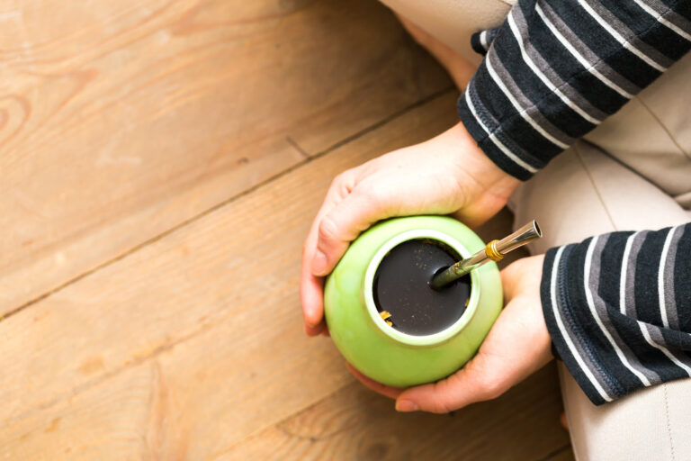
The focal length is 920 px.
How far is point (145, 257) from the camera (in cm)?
64.5
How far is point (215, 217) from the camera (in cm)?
65.0
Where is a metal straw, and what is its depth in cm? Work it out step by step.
Position in the image: (488, 255)
Endpoints: (430, 285), (539, 227)
Span in the image = sqrt((539 - 430)**2 + (285 - 227)**2) = 123 px
Physical span ~ 5.8 cm
Distance = focal length * physical span / span in the image = 920 * 5.8 / 123 = 43.4 cm
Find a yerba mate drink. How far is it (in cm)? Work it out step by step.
Position in the image: (407, 302)
Endpoints: (344, 355), (482, 243)
Span in the image = sqrt((482 - 344)**2 + (355 - 243)**2) = 178 px
Physical span ~ 9.2 cm
Distance = focal length * physical span / span in the image = 920 * 9.2 / 178 = 47.6 cm
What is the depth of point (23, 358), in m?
0.634
